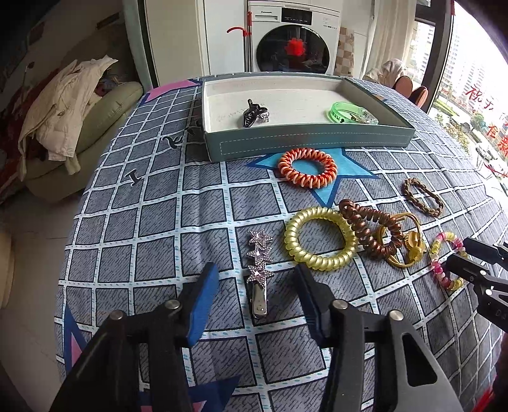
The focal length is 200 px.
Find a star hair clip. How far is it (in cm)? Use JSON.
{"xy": [260, 239], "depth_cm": 13.7}
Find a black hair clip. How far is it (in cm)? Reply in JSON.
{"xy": [254, 110], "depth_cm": 21.3}
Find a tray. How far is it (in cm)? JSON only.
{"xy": [298, 100], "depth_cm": 27.9}
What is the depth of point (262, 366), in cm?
9.2
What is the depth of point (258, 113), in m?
0.215
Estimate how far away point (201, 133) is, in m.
0.224
